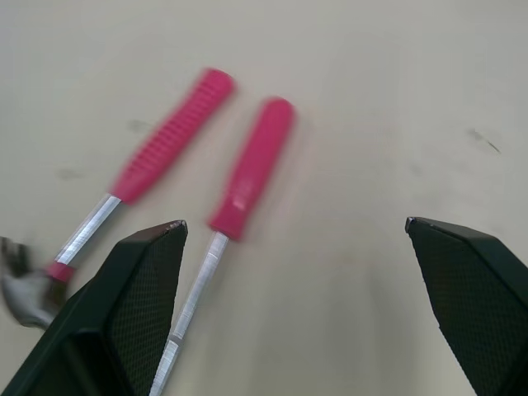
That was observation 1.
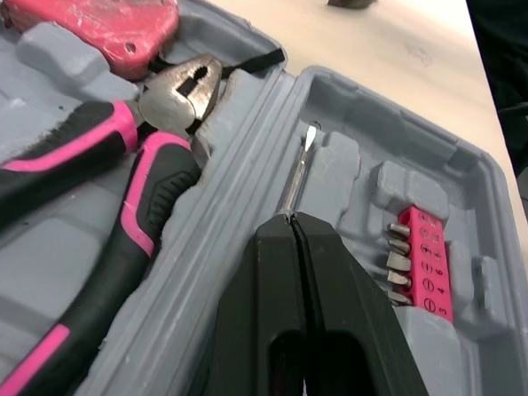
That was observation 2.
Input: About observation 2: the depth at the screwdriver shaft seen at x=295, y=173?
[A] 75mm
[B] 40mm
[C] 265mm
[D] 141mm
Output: [D] 141mm
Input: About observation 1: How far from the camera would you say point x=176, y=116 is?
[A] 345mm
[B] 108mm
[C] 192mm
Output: [C] 192mm
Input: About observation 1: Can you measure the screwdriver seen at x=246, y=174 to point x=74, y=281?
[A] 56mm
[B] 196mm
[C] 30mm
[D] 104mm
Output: [D] 104mm
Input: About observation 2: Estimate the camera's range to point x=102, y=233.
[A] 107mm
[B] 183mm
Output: [A] 107mm
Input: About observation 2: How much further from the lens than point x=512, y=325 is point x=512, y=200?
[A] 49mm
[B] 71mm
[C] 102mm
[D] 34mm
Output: [B] 71mm
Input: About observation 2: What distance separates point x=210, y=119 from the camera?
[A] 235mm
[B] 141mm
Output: [B] 141mm
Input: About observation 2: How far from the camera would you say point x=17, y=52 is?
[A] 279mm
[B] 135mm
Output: [B] 135mm
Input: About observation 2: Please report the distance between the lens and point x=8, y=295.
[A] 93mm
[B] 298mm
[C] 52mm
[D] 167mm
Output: [A] 93mm
